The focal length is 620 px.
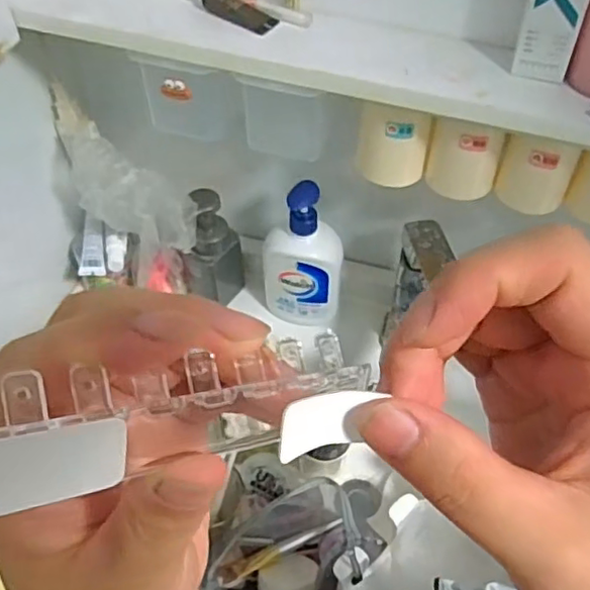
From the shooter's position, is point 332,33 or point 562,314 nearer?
point 562,314

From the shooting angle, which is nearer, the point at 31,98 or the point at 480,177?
the point at 480,177

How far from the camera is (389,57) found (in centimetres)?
49.8

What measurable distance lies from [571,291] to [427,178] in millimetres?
464

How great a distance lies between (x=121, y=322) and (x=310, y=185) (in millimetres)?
528

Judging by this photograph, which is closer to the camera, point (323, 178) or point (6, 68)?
point (6, 68)

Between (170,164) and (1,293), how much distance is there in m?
0.275

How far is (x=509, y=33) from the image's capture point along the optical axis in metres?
0.495

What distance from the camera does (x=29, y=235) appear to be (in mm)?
682

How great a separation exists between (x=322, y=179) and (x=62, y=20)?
0.321m

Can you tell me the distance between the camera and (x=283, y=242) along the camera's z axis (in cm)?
67.7

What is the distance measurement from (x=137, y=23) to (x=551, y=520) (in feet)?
1.609

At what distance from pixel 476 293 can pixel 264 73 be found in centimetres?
40.8

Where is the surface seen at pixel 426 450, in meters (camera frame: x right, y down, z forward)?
(0.030, 0.035, 0.135)

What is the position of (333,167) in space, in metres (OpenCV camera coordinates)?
(0.048, -0.148, 0.719)

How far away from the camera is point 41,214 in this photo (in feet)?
2.268

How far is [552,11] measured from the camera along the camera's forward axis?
44.2cm

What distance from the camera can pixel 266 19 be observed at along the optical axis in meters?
0.521

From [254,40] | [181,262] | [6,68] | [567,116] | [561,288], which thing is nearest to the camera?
[561,288]

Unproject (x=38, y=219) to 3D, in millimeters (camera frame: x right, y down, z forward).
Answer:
(-267, -79, 689)

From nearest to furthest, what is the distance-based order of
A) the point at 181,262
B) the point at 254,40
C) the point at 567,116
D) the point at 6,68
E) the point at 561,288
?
the point at 561,288
the point at 567,116
the point at 254,40
the point at 6,68
the point at 181,262

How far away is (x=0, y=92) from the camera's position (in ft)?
1.982

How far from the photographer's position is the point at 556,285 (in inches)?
5.04
